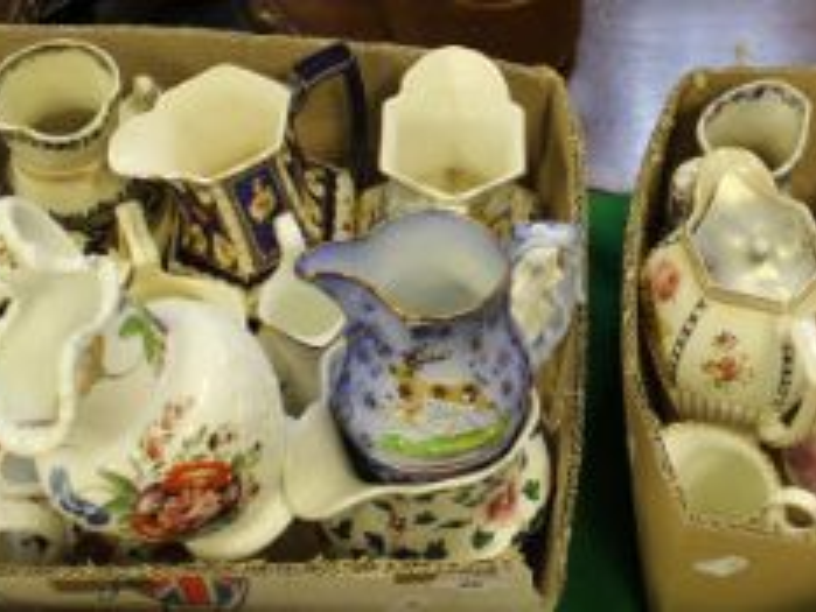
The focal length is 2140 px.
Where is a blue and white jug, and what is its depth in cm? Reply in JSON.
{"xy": [443, 337], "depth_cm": 108.2}
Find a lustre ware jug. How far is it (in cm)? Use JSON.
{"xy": [239, 162], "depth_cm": 132.1}
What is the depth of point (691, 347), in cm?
126.3
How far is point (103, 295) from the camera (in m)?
1.06
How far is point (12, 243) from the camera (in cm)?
109.4
